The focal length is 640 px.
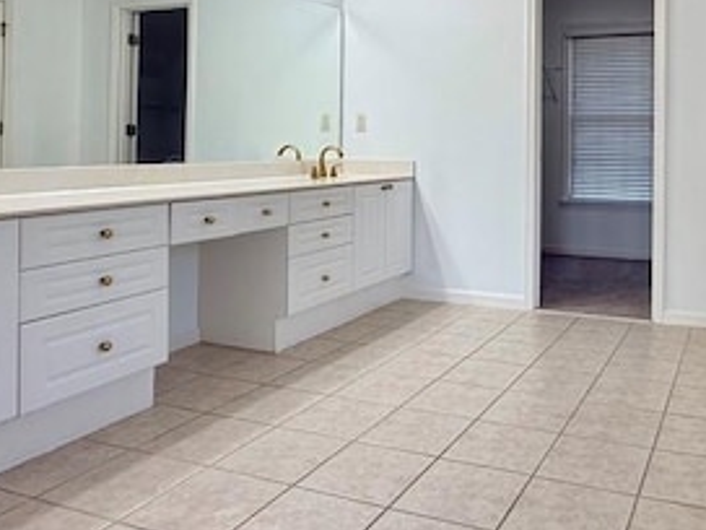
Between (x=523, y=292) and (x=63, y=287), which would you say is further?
(x=523, y=292)

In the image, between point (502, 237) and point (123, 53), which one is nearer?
point (123, 53)

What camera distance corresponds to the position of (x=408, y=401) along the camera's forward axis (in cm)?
265

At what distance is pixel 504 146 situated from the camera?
12.1 ft

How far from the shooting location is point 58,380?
2388mm

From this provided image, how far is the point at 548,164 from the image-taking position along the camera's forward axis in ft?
18.6

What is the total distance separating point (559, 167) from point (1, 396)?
456 centimetres

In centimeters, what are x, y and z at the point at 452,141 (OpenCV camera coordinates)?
(63, -77, 387)

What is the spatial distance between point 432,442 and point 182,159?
6.26 feet

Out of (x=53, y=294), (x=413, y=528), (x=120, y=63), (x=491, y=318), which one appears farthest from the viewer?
(x=491, y=318)

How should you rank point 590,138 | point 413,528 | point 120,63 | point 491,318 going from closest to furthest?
point 413,528
point 120,63
point 491,318
point 590,138

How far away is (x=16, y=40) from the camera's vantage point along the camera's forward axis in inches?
104

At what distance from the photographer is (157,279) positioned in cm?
264

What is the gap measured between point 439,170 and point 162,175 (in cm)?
156

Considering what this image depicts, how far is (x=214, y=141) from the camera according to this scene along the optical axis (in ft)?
11.6

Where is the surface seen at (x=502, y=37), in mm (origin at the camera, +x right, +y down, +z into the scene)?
(886, -1354, 3572)

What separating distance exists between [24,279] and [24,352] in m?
0.22

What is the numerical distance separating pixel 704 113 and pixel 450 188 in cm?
157

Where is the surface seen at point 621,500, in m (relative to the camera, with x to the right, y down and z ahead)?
(0.77, 0.65, 1.84)

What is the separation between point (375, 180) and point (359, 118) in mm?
716

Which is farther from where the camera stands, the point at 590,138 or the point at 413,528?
the point at 590,138

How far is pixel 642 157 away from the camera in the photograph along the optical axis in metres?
5.14

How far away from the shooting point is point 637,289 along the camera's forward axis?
14.0ft
